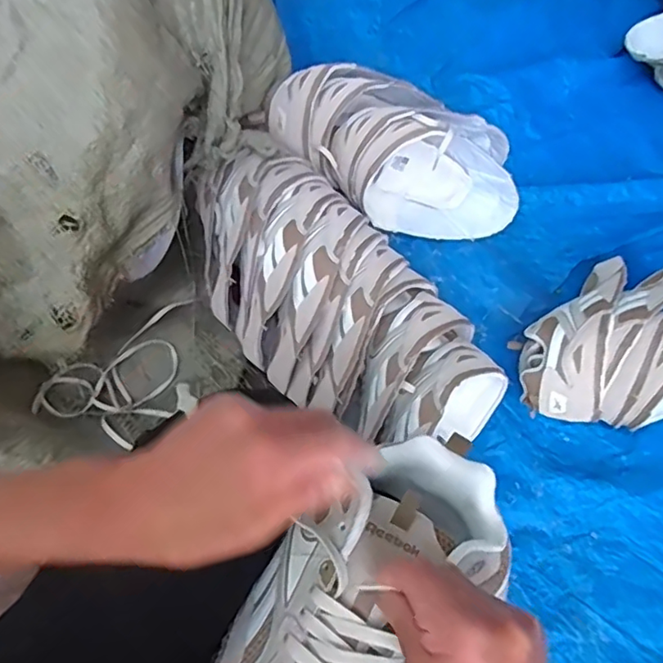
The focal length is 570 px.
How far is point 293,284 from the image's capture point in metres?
0.67

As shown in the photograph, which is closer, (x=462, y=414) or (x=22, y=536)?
(x=22, y=536)

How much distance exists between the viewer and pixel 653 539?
0.71 m

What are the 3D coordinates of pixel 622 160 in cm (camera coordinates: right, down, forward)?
(47.5, -27.8, 93.4)

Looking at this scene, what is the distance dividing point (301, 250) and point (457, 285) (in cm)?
27.9

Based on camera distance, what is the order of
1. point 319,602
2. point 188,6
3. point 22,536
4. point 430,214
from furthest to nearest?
point 430,214, point 188,6, point 319,602, point 22,536

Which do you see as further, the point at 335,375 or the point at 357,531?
the point at 335,375

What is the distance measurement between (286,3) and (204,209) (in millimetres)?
501

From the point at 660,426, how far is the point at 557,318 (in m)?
0.22

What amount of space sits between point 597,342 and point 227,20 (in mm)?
545

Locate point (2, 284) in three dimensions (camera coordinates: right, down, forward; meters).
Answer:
(-0.337, -0.048, 0.583)

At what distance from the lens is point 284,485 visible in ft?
0.81

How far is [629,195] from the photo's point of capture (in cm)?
87.9

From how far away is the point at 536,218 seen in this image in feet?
2.87

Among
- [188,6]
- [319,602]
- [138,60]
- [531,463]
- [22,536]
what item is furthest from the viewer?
[531,463]

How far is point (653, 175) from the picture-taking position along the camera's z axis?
0.91m

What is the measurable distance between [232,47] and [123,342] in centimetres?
38.4

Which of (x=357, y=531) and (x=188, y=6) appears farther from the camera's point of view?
(x=188, y=6)

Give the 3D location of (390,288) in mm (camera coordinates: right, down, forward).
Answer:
(68, -49, 657)

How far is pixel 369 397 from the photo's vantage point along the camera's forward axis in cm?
65.5

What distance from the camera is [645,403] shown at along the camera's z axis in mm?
655

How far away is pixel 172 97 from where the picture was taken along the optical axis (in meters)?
0.57

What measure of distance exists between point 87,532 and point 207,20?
1.859 feet
